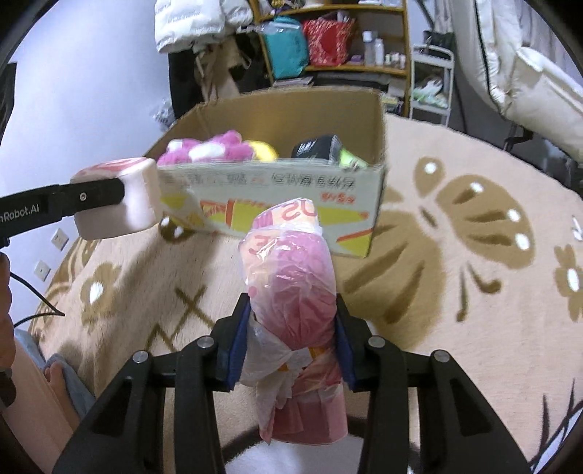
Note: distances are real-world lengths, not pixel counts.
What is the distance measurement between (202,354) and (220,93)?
1246 millimetres

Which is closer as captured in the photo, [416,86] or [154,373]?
[154,373]

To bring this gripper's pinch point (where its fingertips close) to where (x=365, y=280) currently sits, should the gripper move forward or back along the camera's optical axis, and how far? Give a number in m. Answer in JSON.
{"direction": "forward", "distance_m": 0.063}

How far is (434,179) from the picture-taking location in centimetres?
24.6

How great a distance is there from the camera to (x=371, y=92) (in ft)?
0.633

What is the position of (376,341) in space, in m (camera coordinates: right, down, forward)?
(0.032, 0.038, 0.075)

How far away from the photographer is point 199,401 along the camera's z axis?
4.8 centimetres

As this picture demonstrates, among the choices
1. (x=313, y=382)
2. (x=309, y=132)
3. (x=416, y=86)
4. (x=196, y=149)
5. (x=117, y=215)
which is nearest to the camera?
(x=313, y=382)

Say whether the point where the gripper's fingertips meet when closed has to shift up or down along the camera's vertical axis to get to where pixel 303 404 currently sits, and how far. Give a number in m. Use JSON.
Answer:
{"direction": "down", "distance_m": 0.047}

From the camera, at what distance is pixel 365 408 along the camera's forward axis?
5.02 inches

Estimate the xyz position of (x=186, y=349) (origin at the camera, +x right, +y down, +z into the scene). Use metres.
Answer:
(-0.039, 0.040, 0.070)

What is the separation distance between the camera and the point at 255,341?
98mm

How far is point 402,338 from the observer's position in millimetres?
155

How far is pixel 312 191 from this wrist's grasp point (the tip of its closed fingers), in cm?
8.0

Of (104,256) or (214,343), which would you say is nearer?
(214,343)

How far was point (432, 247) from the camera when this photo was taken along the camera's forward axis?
19.4 centimetres

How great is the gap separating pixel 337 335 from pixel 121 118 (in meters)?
1.337

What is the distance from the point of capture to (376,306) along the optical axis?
0.176 m

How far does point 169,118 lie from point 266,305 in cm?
126.9

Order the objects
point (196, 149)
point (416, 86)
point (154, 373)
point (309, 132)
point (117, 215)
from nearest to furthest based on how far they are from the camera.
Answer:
point (154, 373), point (117, 215), point (196, 149), point (309, 132), point (416, 86)

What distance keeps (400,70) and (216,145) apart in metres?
0.995

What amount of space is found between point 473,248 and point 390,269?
4.09 inches

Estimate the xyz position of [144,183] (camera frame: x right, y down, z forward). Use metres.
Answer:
(-0.098, -0.039, 0.125)

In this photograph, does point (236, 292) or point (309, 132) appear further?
point (309, 132)

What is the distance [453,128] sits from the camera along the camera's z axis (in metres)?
0.932

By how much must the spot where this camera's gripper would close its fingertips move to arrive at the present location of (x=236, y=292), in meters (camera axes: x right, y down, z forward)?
(-0.053, 0.012, 0.077)

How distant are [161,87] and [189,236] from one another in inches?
48.44
